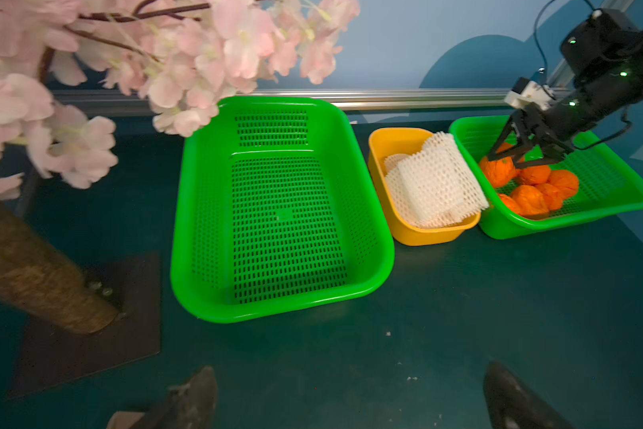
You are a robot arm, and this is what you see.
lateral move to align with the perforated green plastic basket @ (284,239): 106 mm to the left
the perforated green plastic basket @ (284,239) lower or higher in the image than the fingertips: higher
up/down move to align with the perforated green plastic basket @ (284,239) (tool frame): 147 mm down
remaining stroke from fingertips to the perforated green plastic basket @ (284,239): 301 mm
